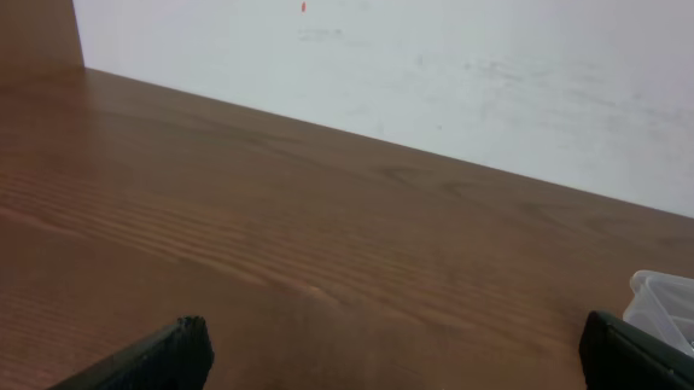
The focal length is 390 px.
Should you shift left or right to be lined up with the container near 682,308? Right.
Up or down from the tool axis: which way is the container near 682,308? Down.
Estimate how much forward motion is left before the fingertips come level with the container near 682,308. 14.8 cm.
